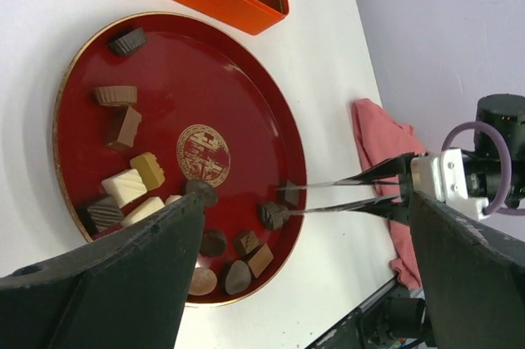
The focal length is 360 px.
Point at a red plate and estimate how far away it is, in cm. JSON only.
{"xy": [209, 95], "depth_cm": 41.3}
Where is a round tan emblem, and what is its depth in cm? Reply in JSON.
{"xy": [201, 147], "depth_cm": 38.5}
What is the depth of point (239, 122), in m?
0.44
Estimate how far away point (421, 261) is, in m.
0.13
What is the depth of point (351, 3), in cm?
84.5
